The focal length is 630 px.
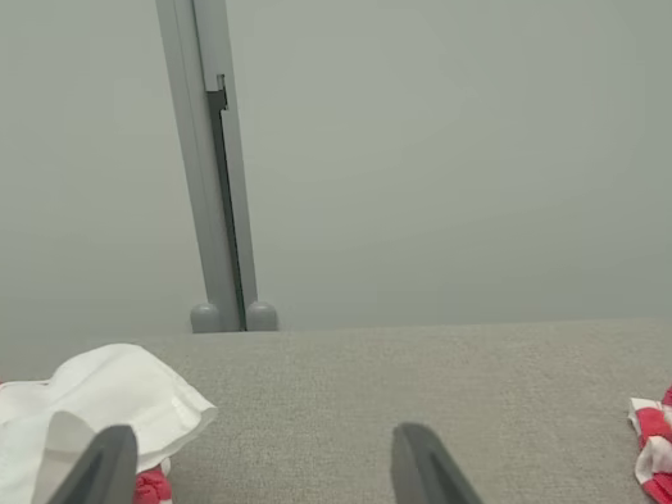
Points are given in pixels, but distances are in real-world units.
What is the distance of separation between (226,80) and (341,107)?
0.406 feet

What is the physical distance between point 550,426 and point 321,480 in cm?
13.1

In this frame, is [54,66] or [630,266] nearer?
[54,66]

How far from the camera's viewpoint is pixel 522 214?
0.752 m

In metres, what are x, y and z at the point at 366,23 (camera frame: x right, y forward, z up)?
(0.025, 0.682, 0.217)

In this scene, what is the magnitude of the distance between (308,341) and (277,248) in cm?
32.6

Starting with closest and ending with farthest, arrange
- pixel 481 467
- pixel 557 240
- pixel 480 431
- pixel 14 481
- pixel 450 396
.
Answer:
pixel 14 481, pixel 481 467, pixel 480 431, pixel 450 396, pixel 557 240

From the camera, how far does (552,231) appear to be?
29.82 inches

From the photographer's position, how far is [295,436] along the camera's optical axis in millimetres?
337

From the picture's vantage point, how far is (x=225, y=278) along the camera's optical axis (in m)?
0.796

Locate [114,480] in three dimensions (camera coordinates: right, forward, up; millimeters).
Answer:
(-32, 85, -33)

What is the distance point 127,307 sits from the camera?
80.2 centimetres

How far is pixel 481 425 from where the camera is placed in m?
0.347

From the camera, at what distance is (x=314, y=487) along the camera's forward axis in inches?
11.60

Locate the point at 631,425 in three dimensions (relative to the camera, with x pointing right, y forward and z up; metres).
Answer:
(0.157, 0.346, -0.093)

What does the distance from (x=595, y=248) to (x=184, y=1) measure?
51.3 centimetres

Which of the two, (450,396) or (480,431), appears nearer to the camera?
(480,431)

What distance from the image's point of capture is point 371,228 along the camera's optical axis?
0.760 m

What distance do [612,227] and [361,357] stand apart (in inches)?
17.39

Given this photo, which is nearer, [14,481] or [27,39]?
[14,481]

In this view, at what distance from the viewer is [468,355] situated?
426mm

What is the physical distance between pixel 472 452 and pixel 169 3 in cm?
55.2

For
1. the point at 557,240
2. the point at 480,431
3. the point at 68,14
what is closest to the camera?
the point at 480,431
